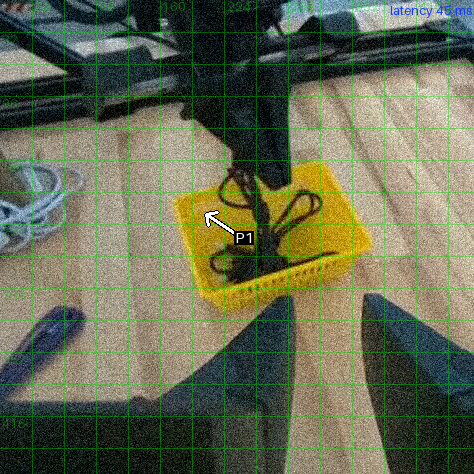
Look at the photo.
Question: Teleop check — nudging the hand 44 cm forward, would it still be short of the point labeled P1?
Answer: no

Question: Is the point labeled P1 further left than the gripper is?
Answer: yes

